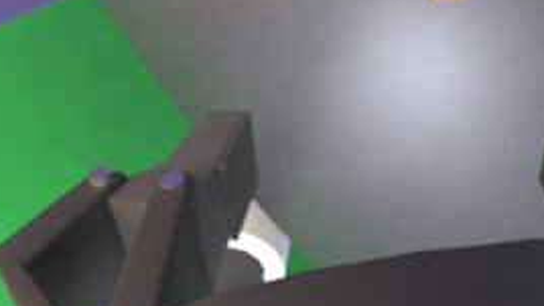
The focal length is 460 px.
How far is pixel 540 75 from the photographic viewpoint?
31.4cm

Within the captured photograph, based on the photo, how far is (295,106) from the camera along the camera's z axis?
36.4 cm

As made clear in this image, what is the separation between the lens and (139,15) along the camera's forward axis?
34.9 cm

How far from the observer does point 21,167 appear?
528mm

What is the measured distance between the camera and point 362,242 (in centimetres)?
42.5

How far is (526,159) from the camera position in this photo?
0.353 m

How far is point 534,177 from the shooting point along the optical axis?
0.361 m

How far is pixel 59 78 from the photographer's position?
64.7cm
